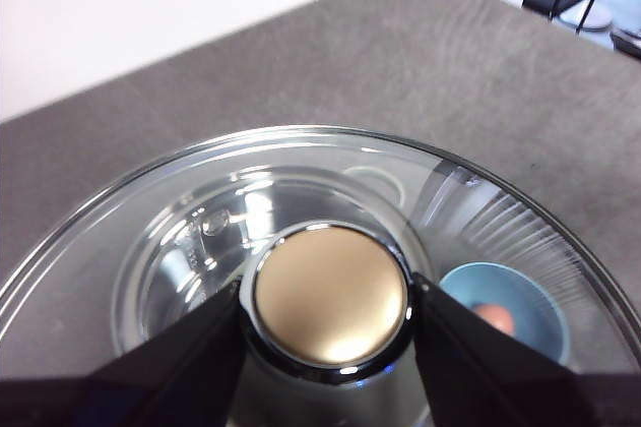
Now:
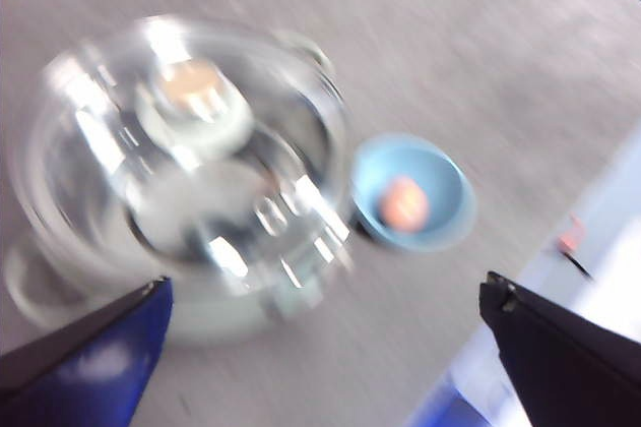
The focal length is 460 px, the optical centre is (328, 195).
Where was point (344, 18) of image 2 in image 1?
[413, 134]
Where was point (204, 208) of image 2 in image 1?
hidden
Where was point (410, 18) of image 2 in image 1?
[479, 130]
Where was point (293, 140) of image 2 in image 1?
hidden
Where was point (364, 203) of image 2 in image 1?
hidden
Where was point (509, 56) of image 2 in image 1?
[586, 164]
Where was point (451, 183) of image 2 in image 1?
[541, 308]
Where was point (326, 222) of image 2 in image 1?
hidden
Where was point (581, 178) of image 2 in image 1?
out of view
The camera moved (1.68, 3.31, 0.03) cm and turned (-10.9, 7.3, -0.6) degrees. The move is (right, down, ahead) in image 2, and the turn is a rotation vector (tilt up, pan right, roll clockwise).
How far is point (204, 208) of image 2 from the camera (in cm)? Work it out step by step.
In image 1: hidden, so can't triangulate
Estimated depth ≈ 41.8 cm
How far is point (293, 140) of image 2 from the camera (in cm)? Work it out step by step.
In image 1: hidden, so can't triangulate
Estimated depth ≈ 43.2 cm
